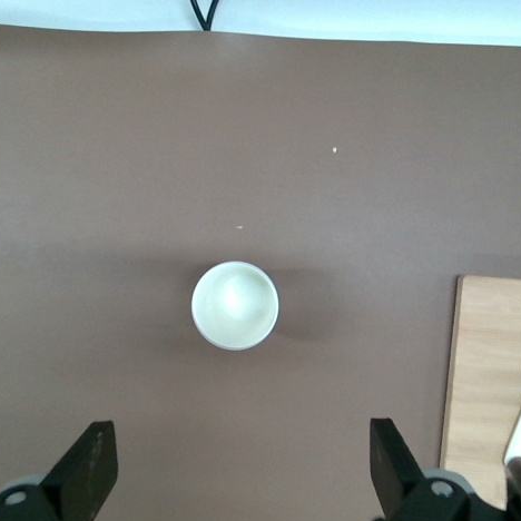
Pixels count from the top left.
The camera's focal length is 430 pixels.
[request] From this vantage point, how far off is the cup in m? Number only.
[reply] 0.45
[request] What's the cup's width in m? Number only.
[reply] 0.09
